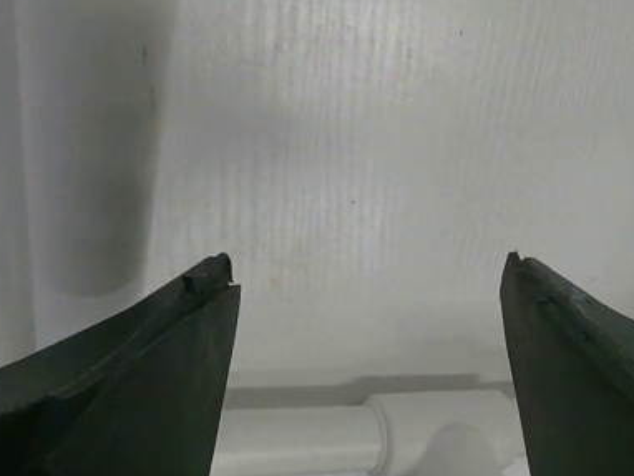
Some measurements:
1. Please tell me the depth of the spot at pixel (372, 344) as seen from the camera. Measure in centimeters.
27.7 centimeters
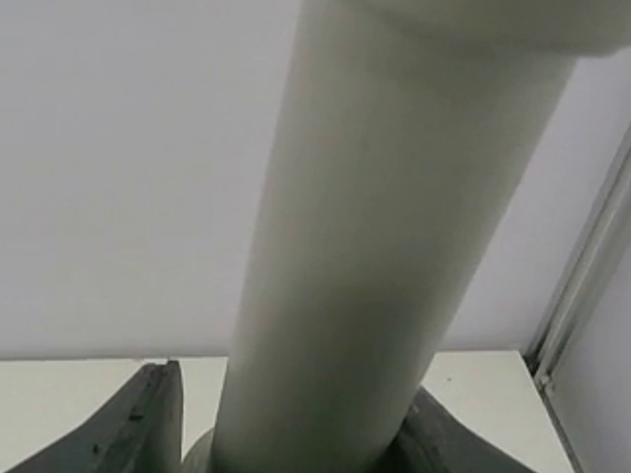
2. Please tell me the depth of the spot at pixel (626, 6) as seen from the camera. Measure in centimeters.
7.0 centimeters
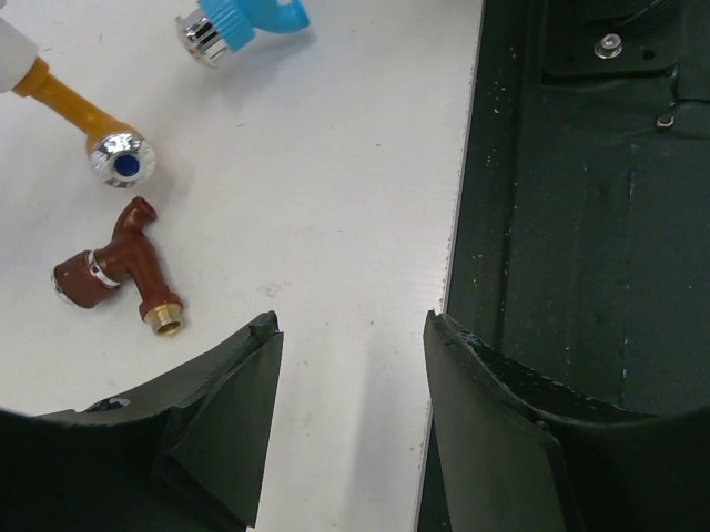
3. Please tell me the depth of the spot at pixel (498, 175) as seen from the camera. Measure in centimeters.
26.1 centimeters
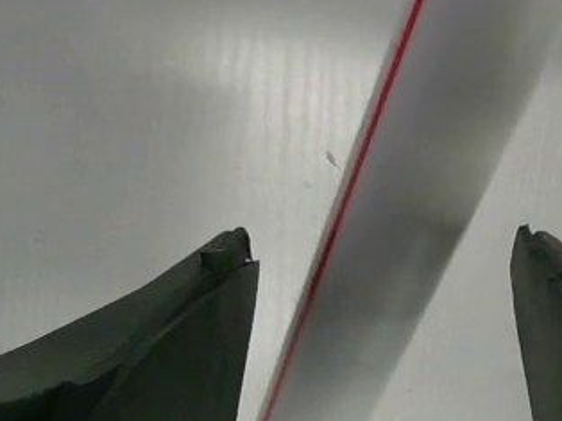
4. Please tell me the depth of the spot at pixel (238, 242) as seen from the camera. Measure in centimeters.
14.0 centimeters
